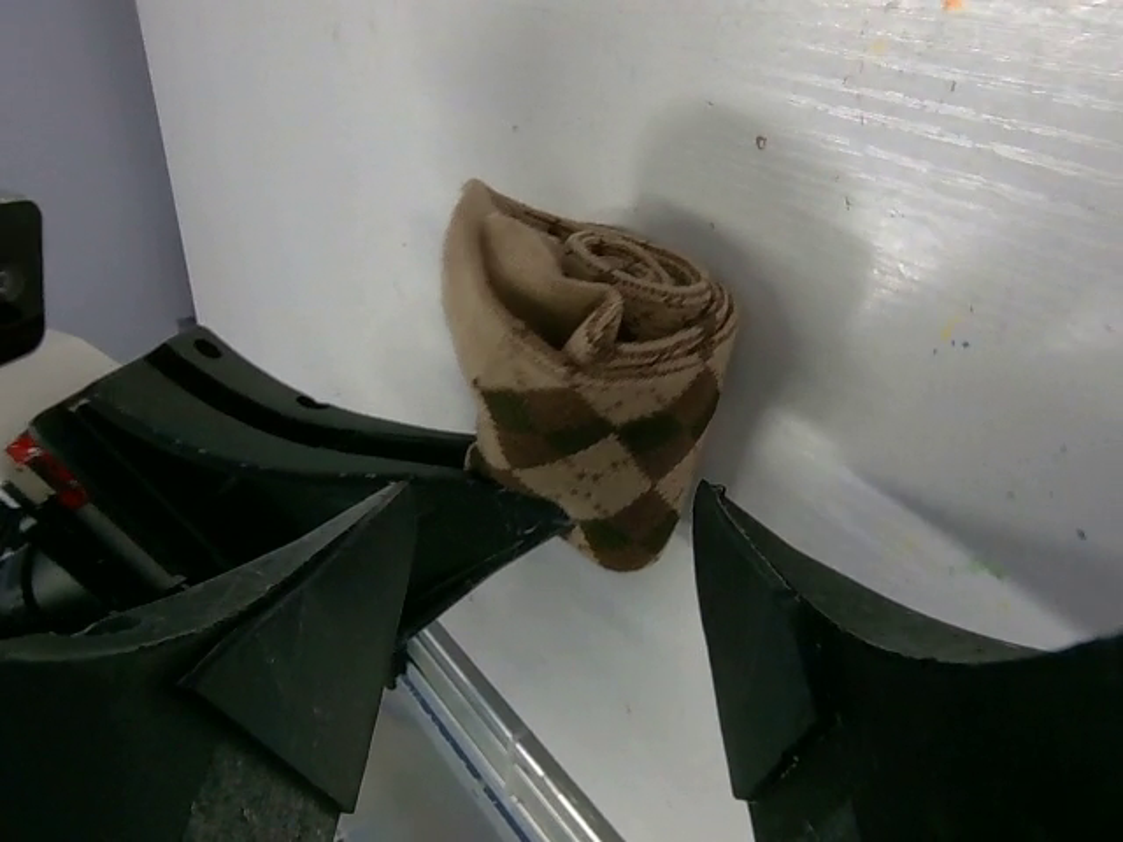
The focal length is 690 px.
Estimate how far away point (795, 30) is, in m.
0.14
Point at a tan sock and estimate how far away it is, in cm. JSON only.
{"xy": [593, 337], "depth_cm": 13.7}
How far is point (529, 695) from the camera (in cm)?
32.2
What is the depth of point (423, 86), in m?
0.24
